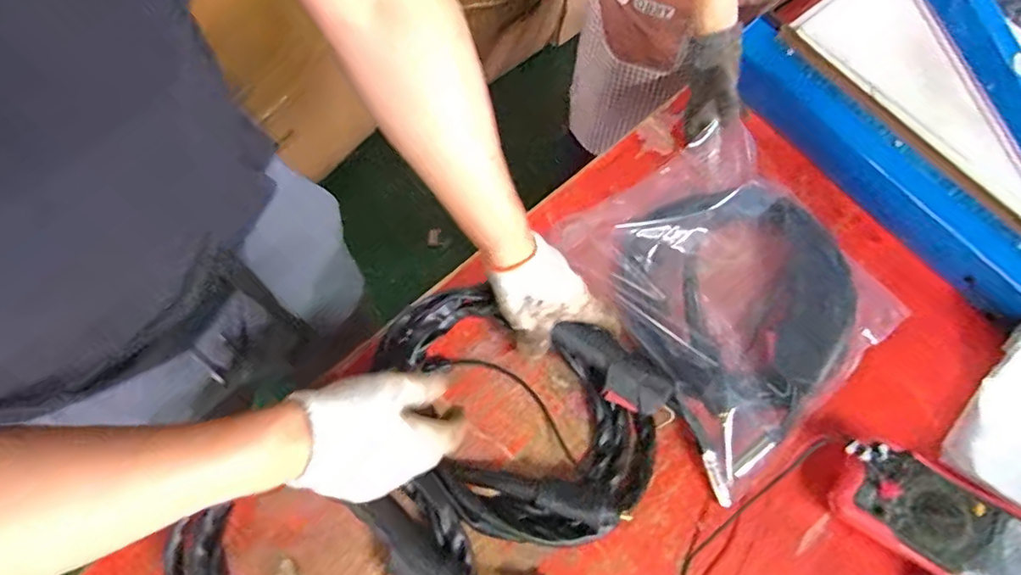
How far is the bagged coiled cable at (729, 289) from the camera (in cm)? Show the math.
Opposite edges: (561, 221), (739, 499)
True size ≈ 36.6 cm
Size in the image = √((739 - 561)² + (499 - 221)²) = 330 px
Focal length ≈ 570 px
Depth = focal length × true size / size in the image = 570 × 36.6 / 330 = 63.2 cm
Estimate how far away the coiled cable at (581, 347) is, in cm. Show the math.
Opposite edges: (372, 370), (656, 370)
True size ≈ 28.1 cm
Size in the image = 656 - 372 = 284 px
Depth = focal length × true size / size in the image = 570 × 28.1 / 284 = 56.4 cm
